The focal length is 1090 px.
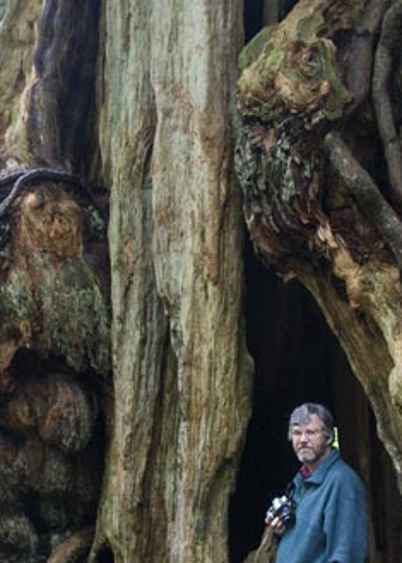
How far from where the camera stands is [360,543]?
4.51 metres

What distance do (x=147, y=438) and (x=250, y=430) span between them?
2.73 ft

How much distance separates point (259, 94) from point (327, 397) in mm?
2263

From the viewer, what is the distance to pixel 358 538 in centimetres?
451

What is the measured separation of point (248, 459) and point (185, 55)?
92.5 inches

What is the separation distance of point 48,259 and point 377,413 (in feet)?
7.00

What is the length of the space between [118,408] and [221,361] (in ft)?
2.58

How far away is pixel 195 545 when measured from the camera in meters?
5.34

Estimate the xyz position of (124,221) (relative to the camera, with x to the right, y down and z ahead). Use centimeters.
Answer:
(-42, -32, 596)

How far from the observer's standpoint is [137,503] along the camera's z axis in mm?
5705

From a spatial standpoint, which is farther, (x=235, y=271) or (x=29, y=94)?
(x=29, y=94)

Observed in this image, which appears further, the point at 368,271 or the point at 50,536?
the point at 50,536

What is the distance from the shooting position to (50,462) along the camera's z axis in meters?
6.21

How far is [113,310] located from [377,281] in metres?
1.71

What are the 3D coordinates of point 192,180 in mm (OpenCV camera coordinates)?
(-42, -505, 5502)

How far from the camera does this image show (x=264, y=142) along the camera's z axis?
493 cm

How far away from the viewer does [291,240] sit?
4995 millimetres

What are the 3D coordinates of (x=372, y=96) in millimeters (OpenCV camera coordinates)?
(805, -866, 5147)

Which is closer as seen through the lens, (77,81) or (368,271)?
(368,271)

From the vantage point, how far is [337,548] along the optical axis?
4.46 m

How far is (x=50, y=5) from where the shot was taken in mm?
6688
